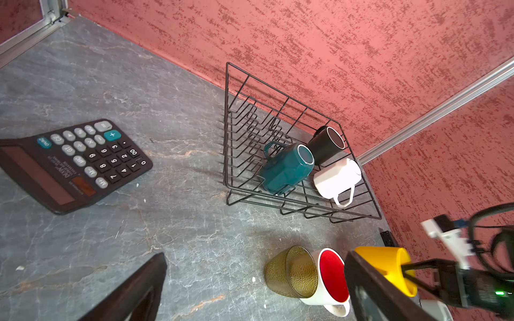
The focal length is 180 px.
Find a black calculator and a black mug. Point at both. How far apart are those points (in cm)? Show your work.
Black calculator: at (72, 164), depth ≈ 25.5 cm
Black mug: at (325, 144), depth ≈ 55.4 cm
Difference across the image ≈ 47.8 cm
Depth difference = 55.4 - 25.5 = 29.9 cm
Straight-line distance = sqrt(difference across the image^2 + depth difference^2) = sqrt(47.8^2 + 29.9^2) = 56.4 cm
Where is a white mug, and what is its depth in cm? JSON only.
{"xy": [340, 176], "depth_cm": 49.1}
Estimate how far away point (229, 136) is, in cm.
49.1
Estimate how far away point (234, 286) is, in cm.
31.0
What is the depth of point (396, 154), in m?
0.829
